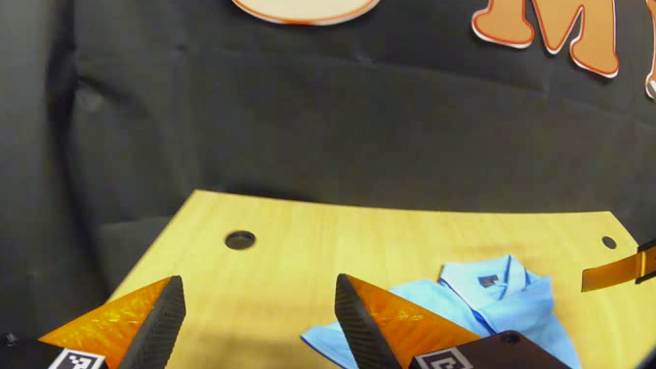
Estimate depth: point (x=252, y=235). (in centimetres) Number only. 46.9
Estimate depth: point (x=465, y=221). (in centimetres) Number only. 54.7
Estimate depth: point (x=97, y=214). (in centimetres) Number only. 47.7
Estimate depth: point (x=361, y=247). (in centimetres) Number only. 46.9
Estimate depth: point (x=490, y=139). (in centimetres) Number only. 47.7
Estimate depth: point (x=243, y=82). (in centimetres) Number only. 43.5
